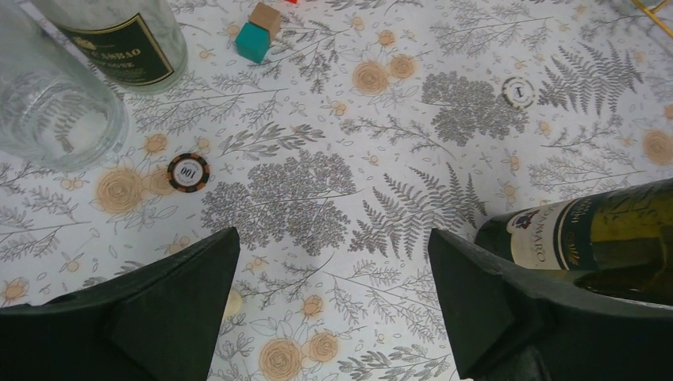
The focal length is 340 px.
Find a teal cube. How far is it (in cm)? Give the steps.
Location: (253, 44)
Opposite edges: (245, 57), (260, 28)
Apparent span = √((260 − 245)² + (57 − 28)²) = 33 px
Real span ≈ 3.2 cm
Distance from the camera = focal length × real span / apparent span = 340 × 3.2 / 33 = 33.0 cm
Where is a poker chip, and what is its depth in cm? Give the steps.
Location: (188, 167)
Opposite edges: (167, 173), (209, 173)
Apparent span = 209 − 167 = 42 px
Real span ≈ 3.9 cm
Distance from the camera = focal length × real span / apparent span = 340 × 3.9 / 42 = 31.6 cm
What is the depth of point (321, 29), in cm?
38.0
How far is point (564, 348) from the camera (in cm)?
6.3
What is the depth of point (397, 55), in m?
0.387
